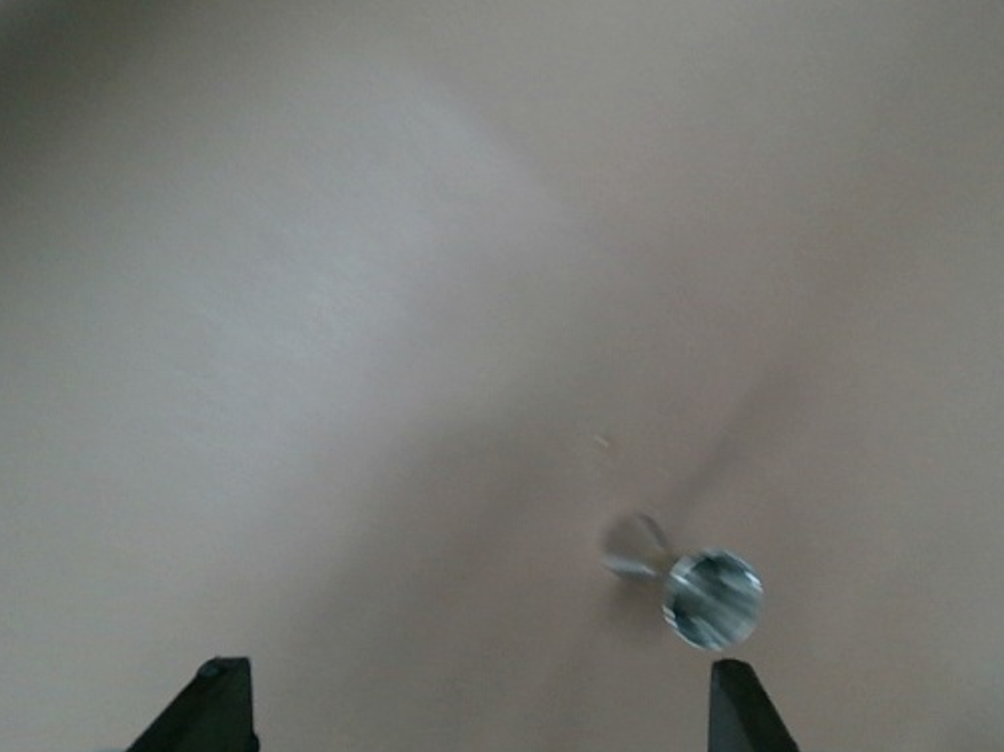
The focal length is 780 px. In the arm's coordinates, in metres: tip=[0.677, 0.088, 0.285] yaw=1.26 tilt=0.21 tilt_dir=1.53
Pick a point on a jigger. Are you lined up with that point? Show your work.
Jigger: at (724, 582)
Going straight down, the gripper lands at: (416, 473)
Error right in the picture ≈ 0.162 m
Error up in the picture ≈ -0.058 m
Picture right, in the arm's axes = (cos(yaw), sin(yaw)) = (cos(1.26), sin(1.26)) = (0.306, 0.952)
Picture up, in the arm's axes = (-sin(yaw), cos(yaw)) = (-0.952, 0.306)
Move = error right × picture right + error up × picture up = 0.162 × (0.306, 0.952) + (-0.058) × (-0.952, 0.306) = (0.105, 0.136) m
New position = tip + move = (0.677, 0.088) + (0.105, 0.136) = (0.782, 0.224) m
Distance to move = √(0.105² + 0.136²) = 0.172 m
Lined up (within 0.02 m)? 0.172 ≥ 0.02, so no
